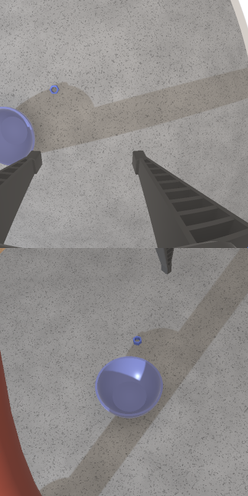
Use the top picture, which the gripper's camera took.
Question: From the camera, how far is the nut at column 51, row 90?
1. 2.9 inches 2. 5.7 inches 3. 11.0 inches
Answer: 3.

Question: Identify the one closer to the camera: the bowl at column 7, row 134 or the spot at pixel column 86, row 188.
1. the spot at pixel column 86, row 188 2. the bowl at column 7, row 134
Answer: 2.

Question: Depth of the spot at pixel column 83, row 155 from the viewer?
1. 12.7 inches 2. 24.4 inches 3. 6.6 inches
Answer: 1.

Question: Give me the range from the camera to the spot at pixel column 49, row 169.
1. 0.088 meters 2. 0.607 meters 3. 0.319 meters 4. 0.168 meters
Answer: 3.

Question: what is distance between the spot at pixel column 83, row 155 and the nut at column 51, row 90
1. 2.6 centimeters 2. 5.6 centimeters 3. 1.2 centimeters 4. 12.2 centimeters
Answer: 4.

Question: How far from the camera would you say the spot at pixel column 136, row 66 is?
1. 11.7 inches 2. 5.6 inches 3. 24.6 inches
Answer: 1.

